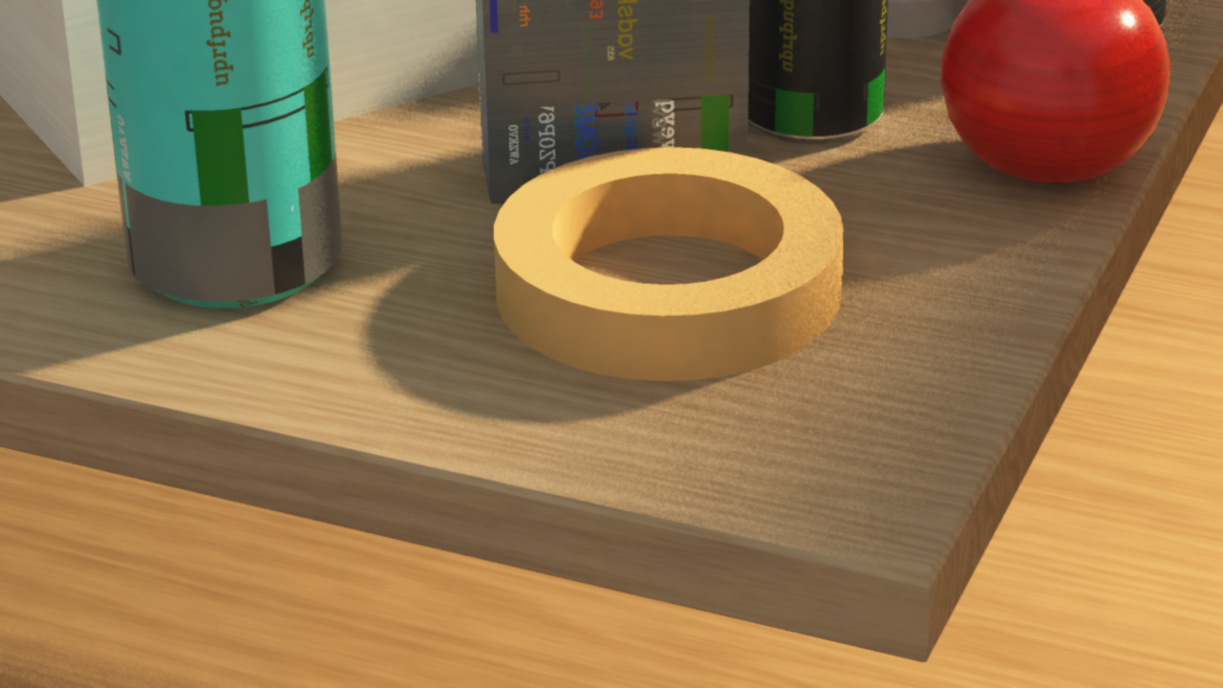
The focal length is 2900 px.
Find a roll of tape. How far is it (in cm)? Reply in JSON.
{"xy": [668, 316], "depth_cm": 90.2}
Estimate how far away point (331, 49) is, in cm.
106.0
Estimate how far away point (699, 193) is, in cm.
98.5
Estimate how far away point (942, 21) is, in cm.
113.1
